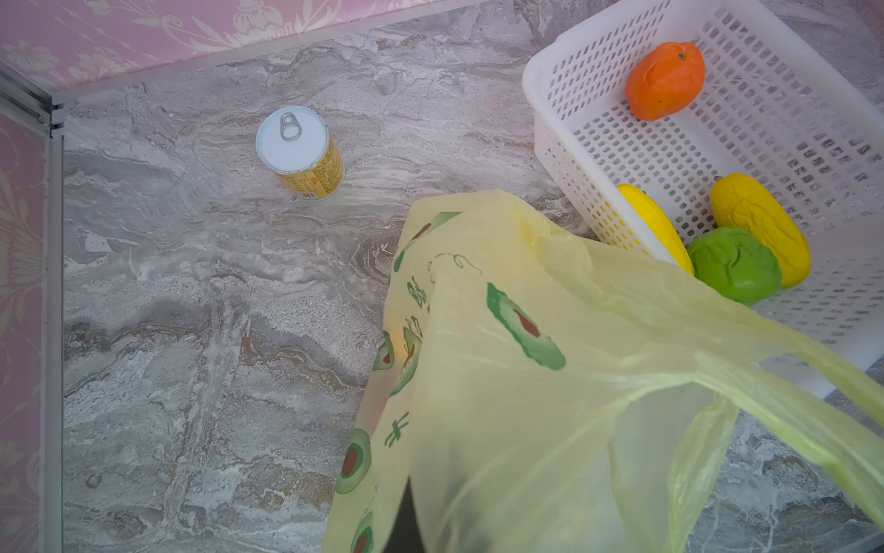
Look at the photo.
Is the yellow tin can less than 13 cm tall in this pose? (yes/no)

Yes.

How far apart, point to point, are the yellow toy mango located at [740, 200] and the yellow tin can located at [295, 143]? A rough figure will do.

47 cm.

